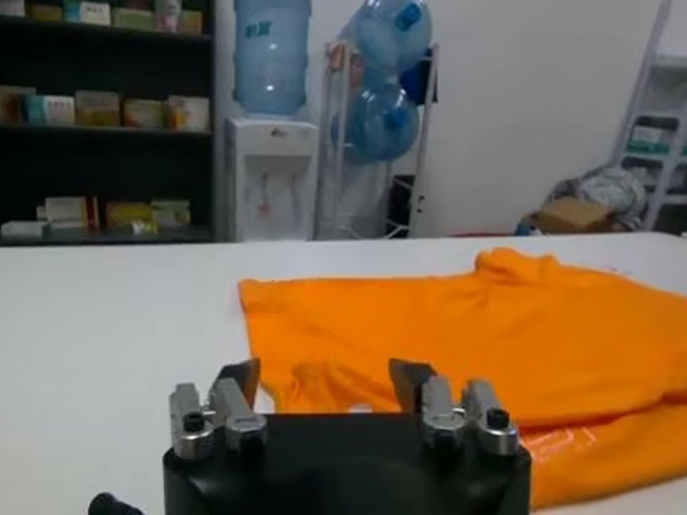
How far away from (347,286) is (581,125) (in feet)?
7.54

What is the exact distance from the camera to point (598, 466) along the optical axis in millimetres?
299

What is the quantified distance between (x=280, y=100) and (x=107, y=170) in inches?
28.16

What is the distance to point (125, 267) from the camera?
0.52 meters

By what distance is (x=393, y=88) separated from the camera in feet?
5.63

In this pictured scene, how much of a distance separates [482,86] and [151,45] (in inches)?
55.56

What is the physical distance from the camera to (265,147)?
1528 mm

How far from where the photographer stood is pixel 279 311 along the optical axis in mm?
455

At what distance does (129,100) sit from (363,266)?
4.650 feet

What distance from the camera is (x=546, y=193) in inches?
96.62

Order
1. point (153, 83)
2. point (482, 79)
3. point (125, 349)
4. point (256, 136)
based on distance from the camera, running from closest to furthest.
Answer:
point (125, 349) → point (256, 136) → point (153, 83) → point (482, 79)

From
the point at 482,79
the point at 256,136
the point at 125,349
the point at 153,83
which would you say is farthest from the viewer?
the point at 482,79

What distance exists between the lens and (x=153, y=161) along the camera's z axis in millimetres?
1727

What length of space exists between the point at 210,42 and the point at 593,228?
1.79m

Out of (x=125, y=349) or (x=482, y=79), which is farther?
(x=482, y=79)

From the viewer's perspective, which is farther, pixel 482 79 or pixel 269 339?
pixel 482 79

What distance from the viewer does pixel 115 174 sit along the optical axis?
66.74 inches

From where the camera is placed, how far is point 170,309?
1.445 ft

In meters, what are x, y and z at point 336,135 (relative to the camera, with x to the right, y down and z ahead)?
(-0.030, -0.459, 1.750)

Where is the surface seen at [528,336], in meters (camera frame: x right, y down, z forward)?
(0.176, 0.076, 0.458)

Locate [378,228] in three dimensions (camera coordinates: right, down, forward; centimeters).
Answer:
(15.7, -13.2, 217.2)

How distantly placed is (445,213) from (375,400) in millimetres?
2056

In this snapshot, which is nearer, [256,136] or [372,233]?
[256,136]
